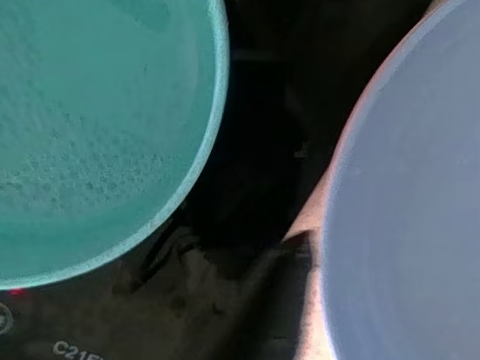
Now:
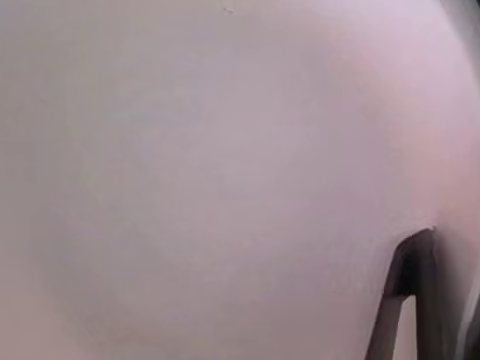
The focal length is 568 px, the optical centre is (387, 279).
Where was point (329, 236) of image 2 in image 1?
out of view
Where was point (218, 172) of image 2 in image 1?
out of view
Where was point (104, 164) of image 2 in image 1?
out of view
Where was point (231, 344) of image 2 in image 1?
out of view
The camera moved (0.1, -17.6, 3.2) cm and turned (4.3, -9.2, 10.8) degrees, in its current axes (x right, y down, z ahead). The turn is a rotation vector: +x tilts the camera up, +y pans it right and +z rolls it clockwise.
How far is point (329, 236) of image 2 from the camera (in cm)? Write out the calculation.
Same point in image 1: out of view, so can't triangulate
Estimated depth ≈ 15.1 cm
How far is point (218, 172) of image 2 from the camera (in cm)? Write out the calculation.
Same point in image 1: out of view, so can't triangulate
Estimated depth ≈ 14.9 cm
